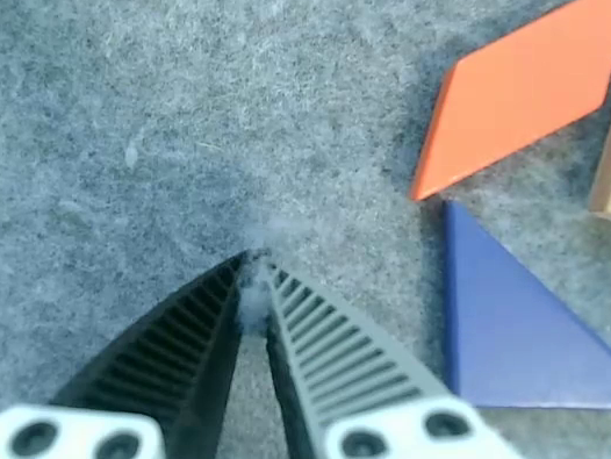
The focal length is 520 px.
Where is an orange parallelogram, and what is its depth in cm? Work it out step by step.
Location: (541, 77)
Endpoints: (499, 38), (549, 133)
Span in pixels = sqrt((549 - 499)^2 + (133 - 38)^2) = 107 px
Actual span ≈ 2.4 cm
Depth = focal length * actual span / span in pixels = 520 * 2.4 / 107 = 11.7 cm
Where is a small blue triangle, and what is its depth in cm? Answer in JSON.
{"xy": [520, 352], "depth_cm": 11.7}
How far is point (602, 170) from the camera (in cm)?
12.5
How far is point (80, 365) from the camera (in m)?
0.134
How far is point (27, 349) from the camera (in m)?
0.134
